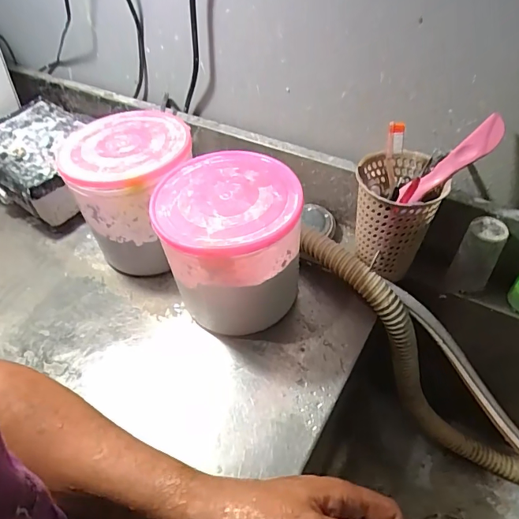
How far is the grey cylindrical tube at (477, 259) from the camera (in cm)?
53.1
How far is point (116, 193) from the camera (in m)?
0.520
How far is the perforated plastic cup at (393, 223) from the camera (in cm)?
53.6
